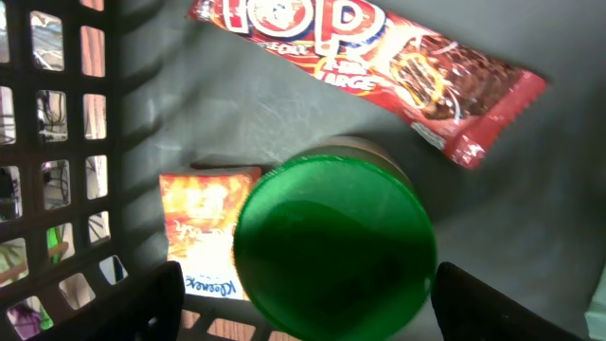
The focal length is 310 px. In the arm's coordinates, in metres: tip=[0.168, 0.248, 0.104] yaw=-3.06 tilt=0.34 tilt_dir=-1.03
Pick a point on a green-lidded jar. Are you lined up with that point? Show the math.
Green-lidded jar: pixel (333, 253)
Where the gripper would land: (301, 279)
Offset right in the picture ≈ 0.010 m
Offset up in the picture ≈ 0.010 m
Picture right, in the arm's axes = (cos(yaw), sin(yaw)) = (cos(-3.06), sin(-3.06)) = (-0.997, -0.082)
Picture up, in the arm's axes = (-sin(yaw), cos(yaw)) = (0.082, -0.997)
Move = offset right × picture right + offset up × picture up = 0.010 × (-0.997, -0.082) + 0.010 × (0.082, -0.997) = (-0.009, -0.011) m
New position = tip + move = (0.168, 0.248) + (-0.009, -0.011) = (0.159, 0.237) m
Length of the move = √((-0.009)² + (-0.011)²) = 0.014 m
Lined up (within 0.02 m)? 0.014 < 0.02, so yes
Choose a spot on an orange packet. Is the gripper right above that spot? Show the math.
Orange packet: pixel (204, 225)
Where the gripper would land: (301, 279)
Offset right in the picture ≈ -0.063 m
Offset up in the picture ≈ -0.007 m, after correcting for the viewing angle (in raw pixels, the point is above the landing spot)
Picture right, in the arm's axes = (cos(yaw), sin(yaw)) = (cos(-3.06), sin(-3.06)) = (-0.997, -0.082)
Picture up, in the arm's axes = (-sin(yaw), cos(yaw)) = (0.082, -0.997)
Move = offset right × picture right + offset up × picture up = -0.063 × (-0.997, -0.082) + (-0.007) × (0.082, -0.997) = (0.062, 0.012) m
New position = tip + move = (0.168, 0.248) + (0.062, 0.012) = (0.230, 0.260) m
Length of the move = √(0.062² + 0.012²) = 0.063 m
Lined up (within 0.02 m)? 0.063 ≥ 0.02, so no
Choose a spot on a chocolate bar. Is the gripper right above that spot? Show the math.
Chocolate bar: pixel (379, 65)
Where the gripper would land: (301, 279)
Offset right in the picture ≈ 0.025 m
Offset up in the picture ≈ 0.074 m
Picture right, in the arm's axes = (cos(yaw), sin(yaw)) = (cos(-3.06), sin(-3.06)) = (-0.997, -0.082)
Picture up, in the arm's axes = (-sin(yaw), cos(yaw)) = (0.082, -0.997)
Move = offset right × picture right + offset up × picture up = 0.025 × (-0.997, -0.082) + 0.074 × (0.082, -0.997) = (-0.019, -0.076) m
New position = tip + move = (0.168, 0.248) + (-0.019, -0.076) = (0.149, 0.172) m
Length of the move = √((-0.019)² + (-0.076)²) = 0.078 m
Lined up (within 0.02 m)? 0.078 ≥ 0.02, so no
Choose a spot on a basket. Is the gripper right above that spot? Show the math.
Basket: pixel (57, 142)
Where the gripper would land: (301, 279)
Offset right in the picture ≈ -0.133 m
Offset up in the picture ≈ 0.037 m
Picture right, in the arm's axes = (cos(yaw), sin(yaw)) = (cos(-3.06), sin(-3.06)) = (-0.997, -0.082)
Picture up, in the arm's axes = (-sin(yaw), cos(yaw)) = (0.082, -0.997)
Move = offset right × picture right + offset up × picture up = -0.133 × (-0.997, -0.082) + 0.037 × (0.082, -0.997) = (0.136, -0.026) m
New position = tip + move = (0.168, 0.248) + (0.136, -0.026) = (0.304, 0.222) m
Length of the move = √(0.136² + (-0.026)²) = 0.138 m
Lined up (within 0.02 m)? 0.138 ≥ 0.02, so no
